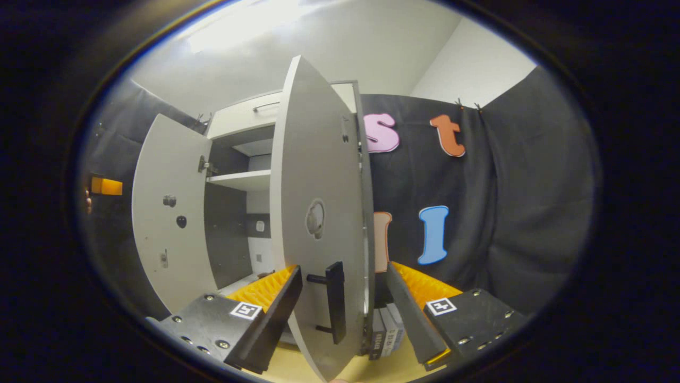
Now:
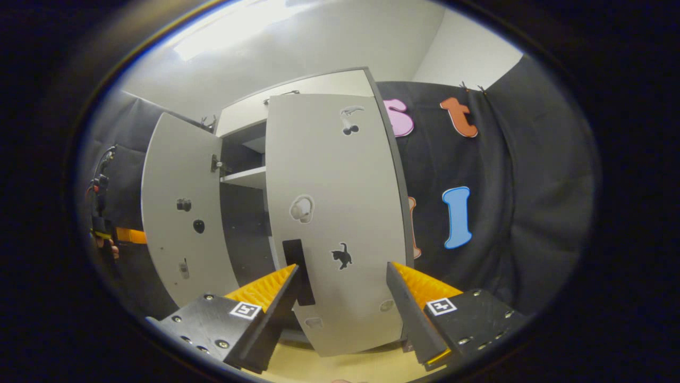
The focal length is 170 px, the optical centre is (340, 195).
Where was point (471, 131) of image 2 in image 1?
[458, 150]
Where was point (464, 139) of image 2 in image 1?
[449, 158]
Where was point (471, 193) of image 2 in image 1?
[450, 213]
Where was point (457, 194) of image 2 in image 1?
[434, 213]
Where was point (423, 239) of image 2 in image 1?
[395, 254]
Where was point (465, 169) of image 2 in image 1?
[446, 188]
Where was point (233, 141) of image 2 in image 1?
[223, 144]
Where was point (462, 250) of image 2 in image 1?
[436, 267]
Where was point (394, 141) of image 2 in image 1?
[367, 156]
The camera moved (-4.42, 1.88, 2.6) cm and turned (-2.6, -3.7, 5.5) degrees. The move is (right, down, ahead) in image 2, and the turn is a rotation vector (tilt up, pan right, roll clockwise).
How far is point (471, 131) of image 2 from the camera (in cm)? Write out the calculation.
Same point in image 1: (458, 150)
Lens distortion: too large to triangulate
Depth by eye ≈ 61.6 cm
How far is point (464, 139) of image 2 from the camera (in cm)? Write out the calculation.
Same point in image 1: (449, 158)
Lens distortion: too large to triangulate
Depth by eye ≈ 62.8 cm
